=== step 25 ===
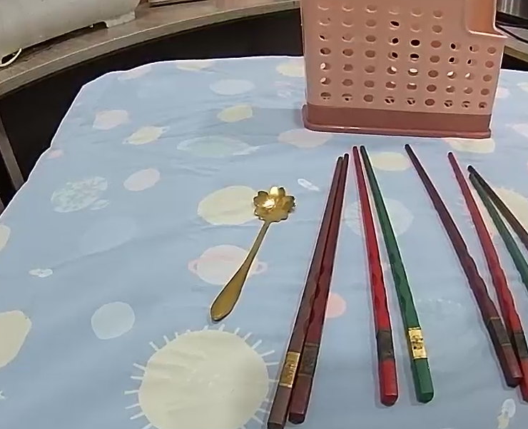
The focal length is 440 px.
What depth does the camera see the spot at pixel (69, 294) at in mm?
248
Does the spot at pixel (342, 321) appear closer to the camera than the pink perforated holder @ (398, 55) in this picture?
Yep
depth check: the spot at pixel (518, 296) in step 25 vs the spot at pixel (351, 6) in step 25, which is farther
spot at pixel (351, 6) in step 25
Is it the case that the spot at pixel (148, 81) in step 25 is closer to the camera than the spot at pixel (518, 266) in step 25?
Nope
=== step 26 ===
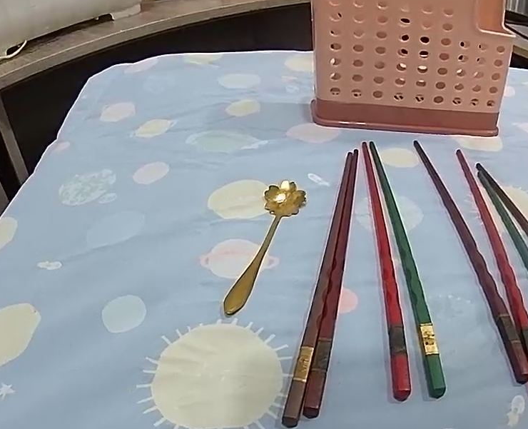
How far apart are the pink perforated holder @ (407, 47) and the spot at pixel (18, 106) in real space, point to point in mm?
549
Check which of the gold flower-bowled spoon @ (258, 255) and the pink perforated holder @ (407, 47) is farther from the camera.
pink perforated holder
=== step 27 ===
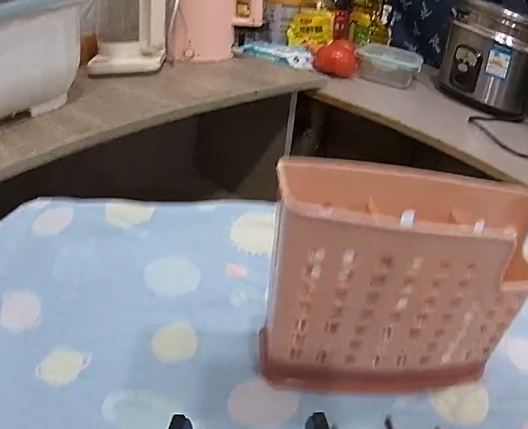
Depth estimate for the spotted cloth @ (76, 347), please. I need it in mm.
306
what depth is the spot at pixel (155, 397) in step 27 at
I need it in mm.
277
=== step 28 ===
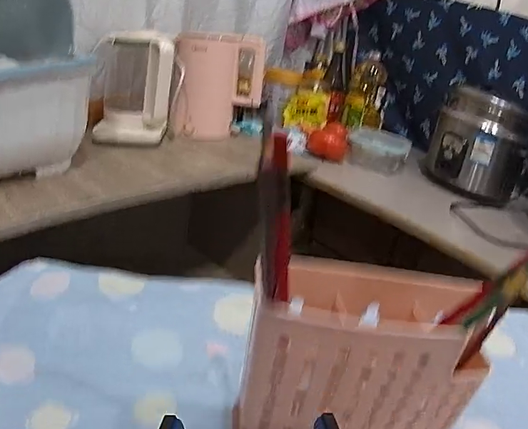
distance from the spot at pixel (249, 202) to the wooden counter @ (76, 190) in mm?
475
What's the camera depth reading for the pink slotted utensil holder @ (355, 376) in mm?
265
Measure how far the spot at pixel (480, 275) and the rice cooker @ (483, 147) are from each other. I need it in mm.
354
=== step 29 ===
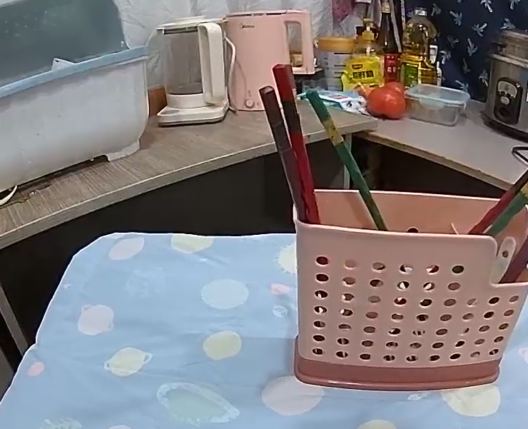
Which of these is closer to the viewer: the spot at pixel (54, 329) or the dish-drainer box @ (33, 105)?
spot at pixel (54, 329)
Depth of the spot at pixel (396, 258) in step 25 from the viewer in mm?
251
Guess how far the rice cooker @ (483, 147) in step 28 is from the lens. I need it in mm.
922
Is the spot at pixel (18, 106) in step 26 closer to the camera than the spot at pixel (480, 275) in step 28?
Yep
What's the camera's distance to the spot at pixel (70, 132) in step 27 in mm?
528
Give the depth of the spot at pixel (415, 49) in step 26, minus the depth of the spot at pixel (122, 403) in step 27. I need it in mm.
76
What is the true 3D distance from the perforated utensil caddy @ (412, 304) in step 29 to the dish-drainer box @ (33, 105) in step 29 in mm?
570
